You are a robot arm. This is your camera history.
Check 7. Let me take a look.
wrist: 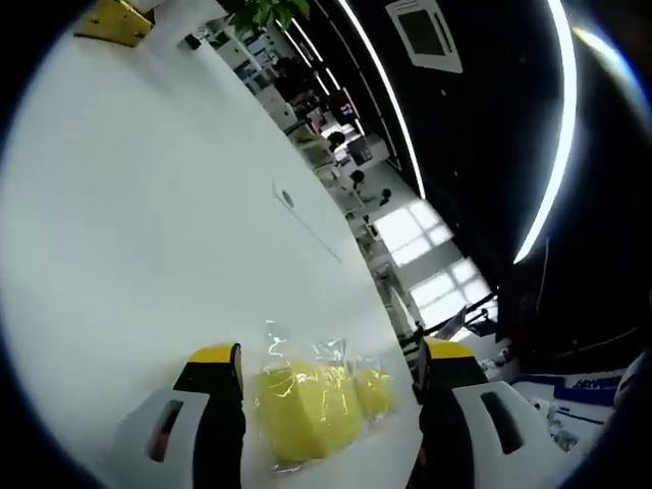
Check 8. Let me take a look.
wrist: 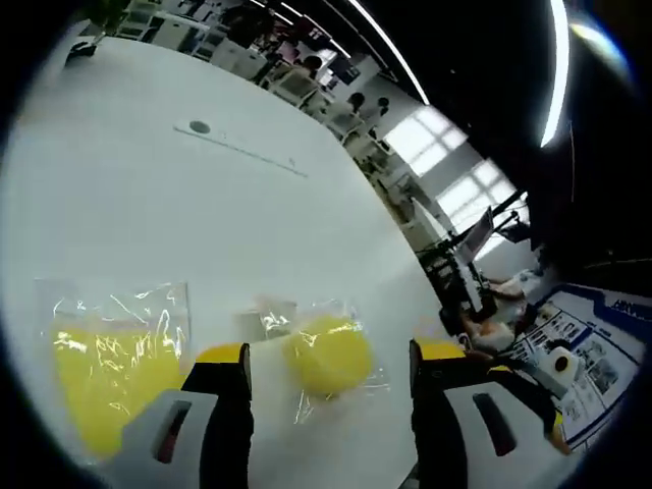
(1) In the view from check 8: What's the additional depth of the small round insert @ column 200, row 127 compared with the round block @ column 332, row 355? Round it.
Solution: 0.1 metres
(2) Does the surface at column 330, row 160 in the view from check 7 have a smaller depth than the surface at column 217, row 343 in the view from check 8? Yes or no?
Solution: No
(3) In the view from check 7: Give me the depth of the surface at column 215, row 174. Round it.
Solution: 0.2 metres
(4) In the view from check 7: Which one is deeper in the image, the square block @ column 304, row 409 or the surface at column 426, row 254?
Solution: The surface at column 426, row 254
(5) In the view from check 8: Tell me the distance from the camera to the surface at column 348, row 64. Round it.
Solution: 2.6 metres
